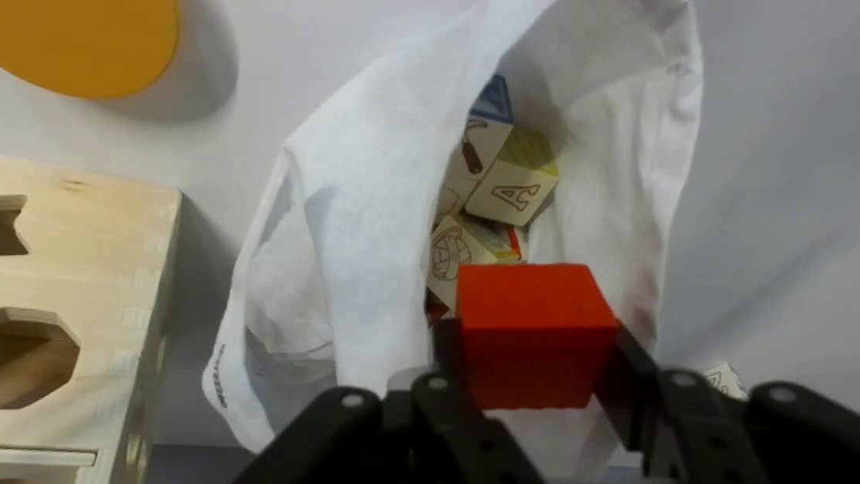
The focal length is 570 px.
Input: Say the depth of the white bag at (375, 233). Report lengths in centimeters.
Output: It's about 16 centimeters away.
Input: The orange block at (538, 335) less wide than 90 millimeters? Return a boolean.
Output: true
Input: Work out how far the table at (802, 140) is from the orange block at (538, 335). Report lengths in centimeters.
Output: 21 centimeters
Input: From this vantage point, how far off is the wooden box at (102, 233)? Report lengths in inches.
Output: I'd say 9 inches.
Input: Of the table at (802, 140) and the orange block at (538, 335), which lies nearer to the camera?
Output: That would be the orange block.
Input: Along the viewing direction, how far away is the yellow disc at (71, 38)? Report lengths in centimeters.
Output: 18 centimeters or so.
